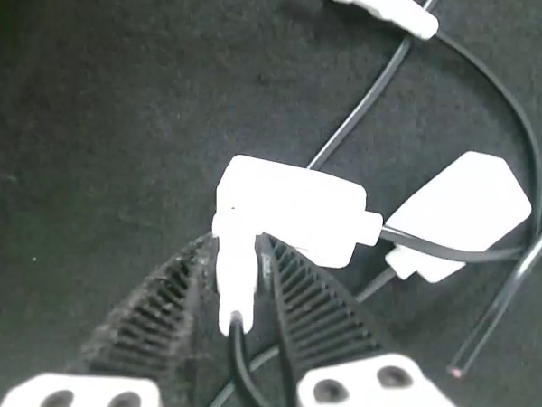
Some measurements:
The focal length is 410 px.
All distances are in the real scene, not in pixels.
The Euclidean distance from the point at column 222, row 12 to the point at column 15, row 112 measures 7.9 centimetres.
The depth of the point at column 332, row 63 is 15.1 centimetres.
From the lens, the point at column 222, row 12 is about 14.1 centimetres away.
The real-world distance between the point at column 307, row 385 and the point at column 478, row 40 is approximately 14.6 centimetres.
The estimated depth of the point at column 15, row 112 from the camera is 14.0 centimetres.
Seen from the camera, the point at column 77, row 342 lies at a depth of 16.6 centimetres.
As the crow flies, the point at column 428, row 89 to the point at column 77, row 342 is 17.1 centimetres.
